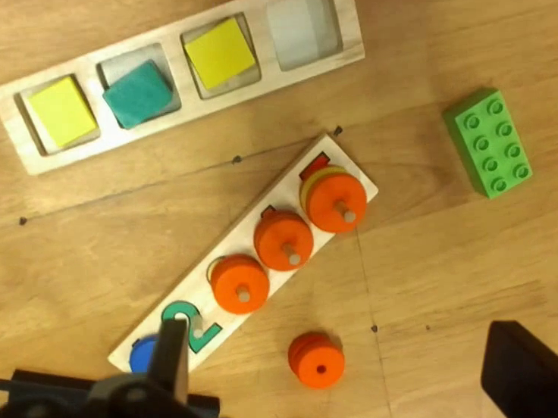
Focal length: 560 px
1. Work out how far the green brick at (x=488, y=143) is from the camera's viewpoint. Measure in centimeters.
about 35.1 centimeters
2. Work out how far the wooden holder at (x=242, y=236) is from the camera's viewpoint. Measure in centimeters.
about 36.7 centimeters
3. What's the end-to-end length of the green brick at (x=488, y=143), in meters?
about 0.067 meters
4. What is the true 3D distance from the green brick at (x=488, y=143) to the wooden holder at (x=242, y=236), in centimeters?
about 16.6 centimeters
